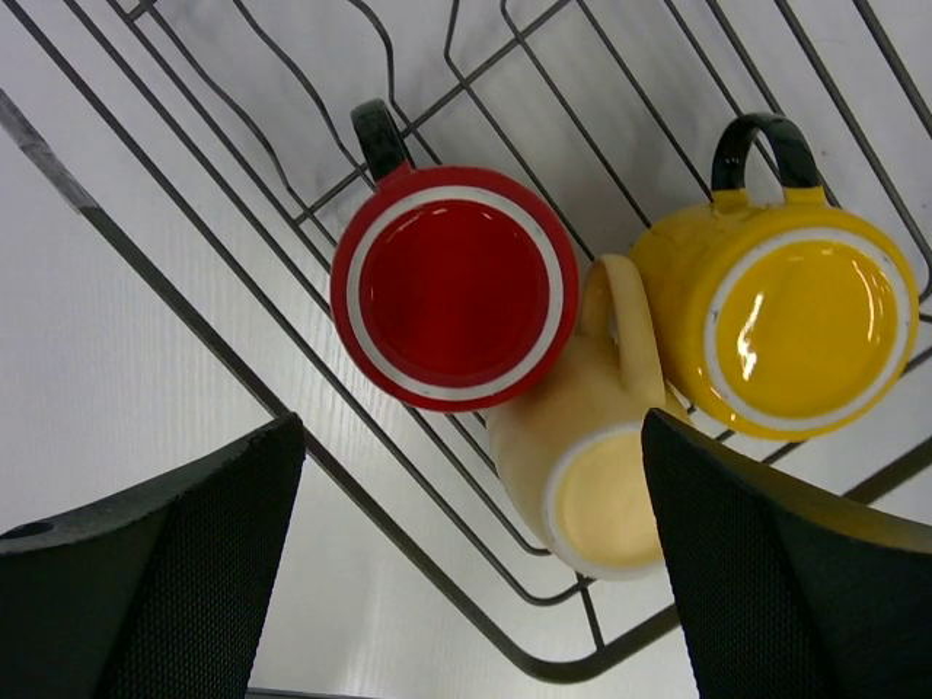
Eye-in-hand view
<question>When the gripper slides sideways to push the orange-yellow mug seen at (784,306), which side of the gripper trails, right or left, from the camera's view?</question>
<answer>Left.</answer>
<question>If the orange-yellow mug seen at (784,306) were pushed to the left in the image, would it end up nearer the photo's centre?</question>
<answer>Yes.</answer>
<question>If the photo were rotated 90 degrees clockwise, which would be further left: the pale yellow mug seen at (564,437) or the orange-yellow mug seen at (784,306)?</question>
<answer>The pale yellow mug.</answer>
